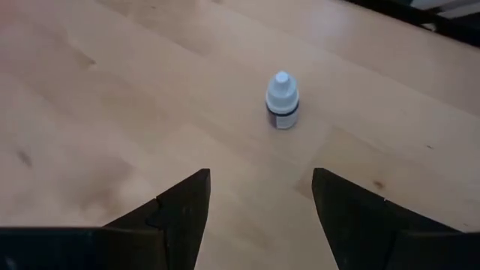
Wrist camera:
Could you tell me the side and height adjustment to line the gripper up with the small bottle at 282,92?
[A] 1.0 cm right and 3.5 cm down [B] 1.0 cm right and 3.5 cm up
B

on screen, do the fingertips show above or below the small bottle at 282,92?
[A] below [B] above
A

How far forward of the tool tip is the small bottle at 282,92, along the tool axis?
2.6 cm.

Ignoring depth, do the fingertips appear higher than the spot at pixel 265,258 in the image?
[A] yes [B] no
A

